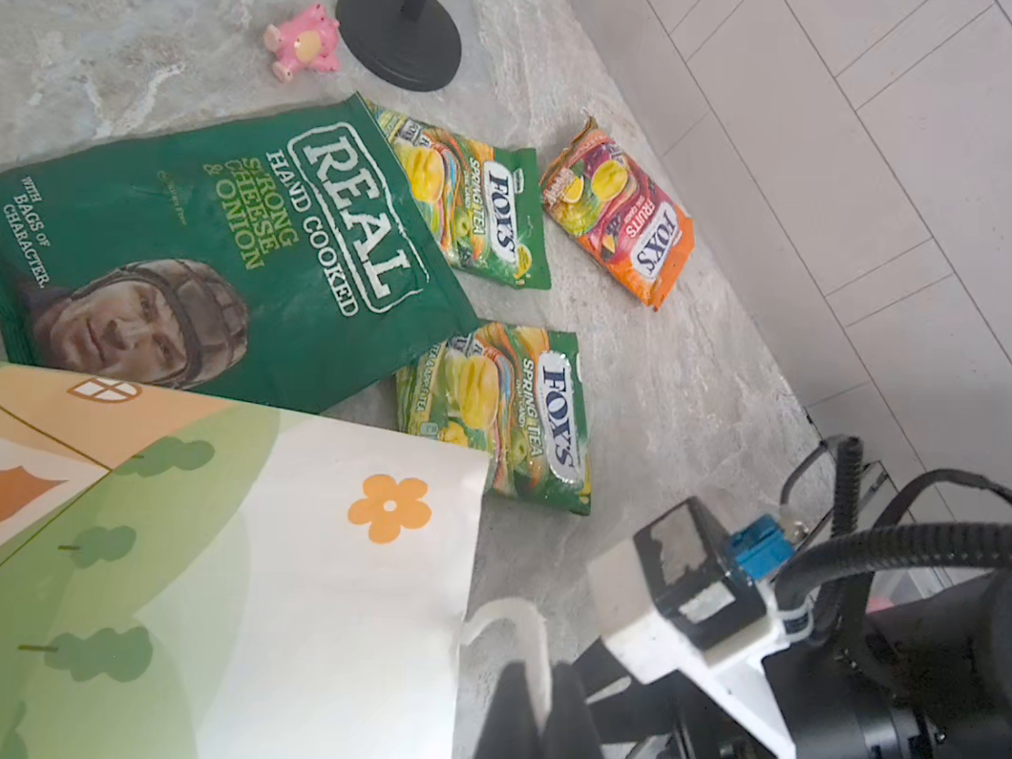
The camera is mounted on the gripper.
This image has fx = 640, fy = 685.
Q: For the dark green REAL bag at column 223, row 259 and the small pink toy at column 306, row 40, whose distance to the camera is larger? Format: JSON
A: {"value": "small pink toy"}
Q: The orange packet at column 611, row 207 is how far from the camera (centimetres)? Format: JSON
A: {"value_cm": 59}
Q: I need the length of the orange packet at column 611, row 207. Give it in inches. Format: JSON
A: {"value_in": 6}
